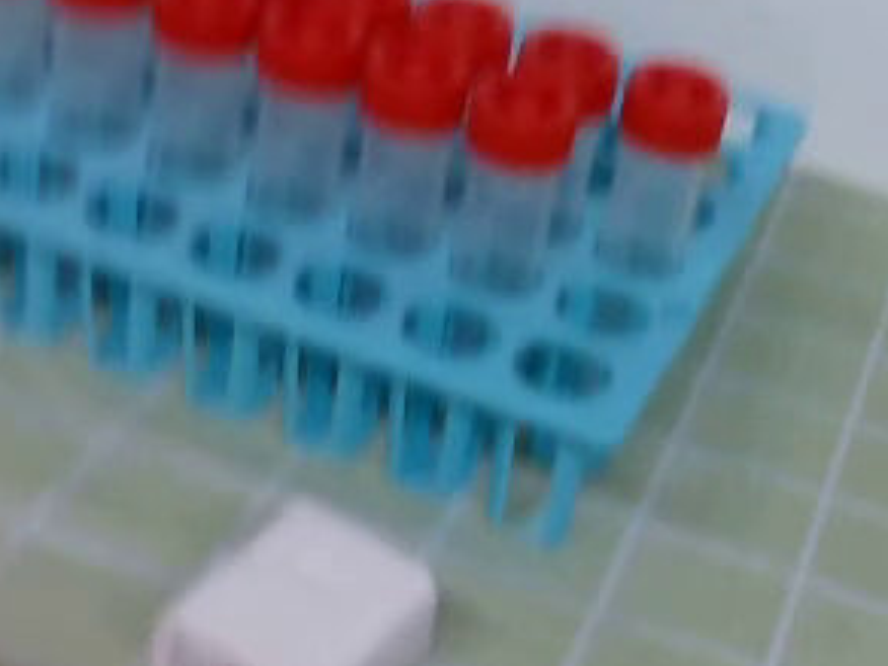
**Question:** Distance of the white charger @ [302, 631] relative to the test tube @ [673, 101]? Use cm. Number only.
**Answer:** 17.3

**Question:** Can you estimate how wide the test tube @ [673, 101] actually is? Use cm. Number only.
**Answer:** 2.6

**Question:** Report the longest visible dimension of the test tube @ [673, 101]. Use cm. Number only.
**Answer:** 5.9

